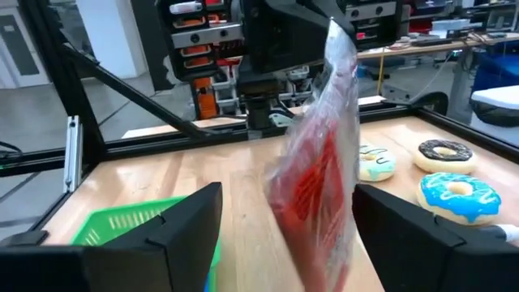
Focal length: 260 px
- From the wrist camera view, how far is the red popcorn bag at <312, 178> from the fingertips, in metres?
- 0.019m
